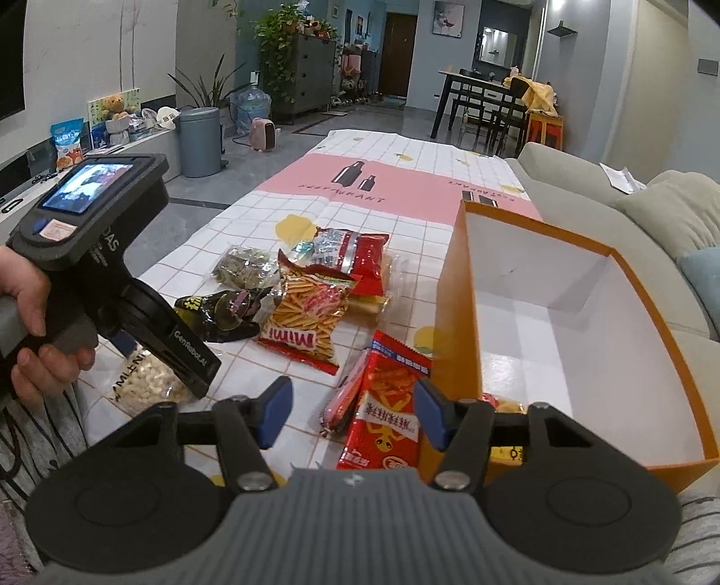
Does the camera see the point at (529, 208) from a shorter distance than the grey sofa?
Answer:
yes
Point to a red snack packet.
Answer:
(387, 419)
